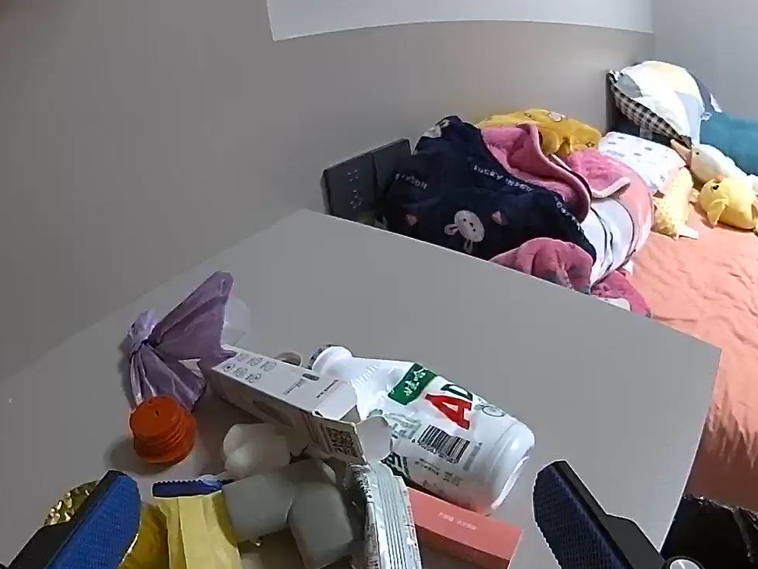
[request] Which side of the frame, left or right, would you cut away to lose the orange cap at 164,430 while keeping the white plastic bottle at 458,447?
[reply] Left.
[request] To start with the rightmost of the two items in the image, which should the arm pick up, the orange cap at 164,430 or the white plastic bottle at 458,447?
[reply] The white plastic bottle.
